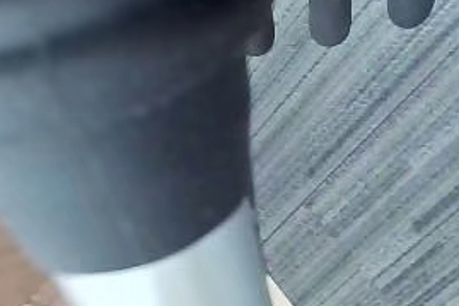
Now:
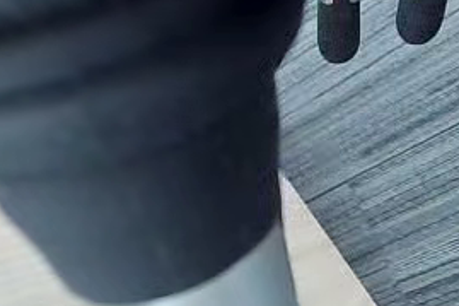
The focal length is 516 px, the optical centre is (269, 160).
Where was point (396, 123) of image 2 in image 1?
[328, 140]
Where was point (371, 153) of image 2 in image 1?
[315, 172]
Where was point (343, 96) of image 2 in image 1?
[276, 128]
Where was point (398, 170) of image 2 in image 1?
[342, 180]
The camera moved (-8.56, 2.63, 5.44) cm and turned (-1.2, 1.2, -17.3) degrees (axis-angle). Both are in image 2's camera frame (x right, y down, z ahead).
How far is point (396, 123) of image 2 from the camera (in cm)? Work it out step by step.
In image 1: (328, 140)
Lens distortion: small
With the camera's turn undone = (328, 140) rotated by (1.2, -1.2, 17.3) degrees = (322, 146)
Disparity in x = 322 - 396 = -74 px
Pixels from centre = 322 - 269 = 53 px
Depth = (focal length × move right - pixels from centre × move ahead) / disparity = (516 × (-8.56) - 53 × 5.44) / (-74) = (-4416.96 - 288.32) / (-74) = -4705.28 / (-74) = 63.6 cm
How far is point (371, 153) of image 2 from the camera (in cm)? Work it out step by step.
In image 1: (315, 172)
Lens distortion: small
With the camera's turn undone = (315, 172) rotated by (1.2, -1.2, 17.3) degrees = (300, 173)
Disparity in x = 300 - 371 = -71 px
Pixels from centre = 300 - 269 = 31 px
Depth = (focal length × move right - pixels from centre × move ahead) / disparity = (516 × (-8.56) - 31 × 5.44) / (-71) = (-4416.96 - 168.64) / (-71) = -4585.6 / (-71) = 64.6 cm
